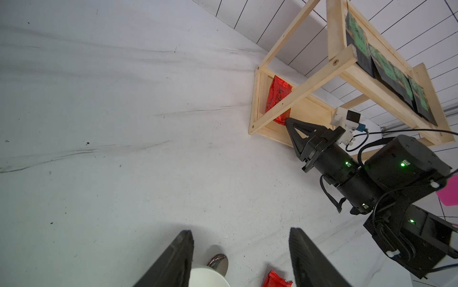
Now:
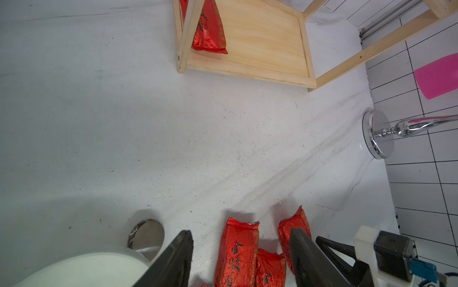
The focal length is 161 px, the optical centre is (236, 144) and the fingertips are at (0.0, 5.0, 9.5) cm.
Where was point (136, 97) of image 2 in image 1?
[225, 162]
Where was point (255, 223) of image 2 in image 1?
[289, 282]
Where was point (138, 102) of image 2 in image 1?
[226, 166]
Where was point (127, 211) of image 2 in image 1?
[207, 243]
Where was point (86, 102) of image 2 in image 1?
[200, 162]
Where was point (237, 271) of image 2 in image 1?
out of view
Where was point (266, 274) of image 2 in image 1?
out of view
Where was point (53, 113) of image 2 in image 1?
[184, 166]
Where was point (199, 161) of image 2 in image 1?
[255, 216]
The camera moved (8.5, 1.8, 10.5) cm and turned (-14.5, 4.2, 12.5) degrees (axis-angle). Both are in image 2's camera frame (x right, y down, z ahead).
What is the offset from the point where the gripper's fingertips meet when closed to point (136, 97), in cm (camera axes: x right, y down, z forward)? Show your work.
Same point in image 1: (225, 162)
Lens distortion: small
With the camera's turn undone = (225, 162) rotated by (14.5, -4.2, -12.5) degrees = (213, 125)
Parallax in x = 213 − 136 = 77 px
Pixels from centre = 213 − 236 = -23 px
Depth = (focal length × move right − pixels from centre × move ahead) ÷ parallax = (161 × 8.5 − (-23) × 10.5) ÷ 77 = (1368.5 − (-241.5)) ÷ 77 = 1610 ÷ 77 = 20.9 cm
Right of the camera ≈ -13.1 cm
Down from the camera ≈ -5.6 cm
Offset = (right, down, depth) − fingertips = (-13.1, -5.6, 20.9) − (0.0, 5.0, 9.5) = (-13.1, -10.6, 11.4) cm
Between the fingers? no
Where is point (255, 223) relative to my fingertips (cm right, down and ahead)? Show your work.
Same point in image 1: (289, 282)
Lens distortion: small
With the camera's turn undone = (289, 282) rotated by (14.5, -4.2, -12.5) degrees = (289, 211)
Parallax in x = 289 − 255 = 34 px
Pixels from centre = 289 − 236 = 53 px
Depth = (focal length × move right − pixels from centre × move ahead) ÷ parallax = (161 × 8.5 − 53 × 10.5) ÷ 34 = (1368.5 − 556.5) ÷ 34 = 812 ÷ 34 = 23.9 cm
Right of the camera ≈ 2.9 cm
Down from the camera ≈ 11.0 cm
Offset = (right, down, depth) − fingertips = (2.9, 11.0, 23.9) − (0.0, 5.0, 9.5) = (2.9, 6.0, 14.4) cm
Between the fingers? no
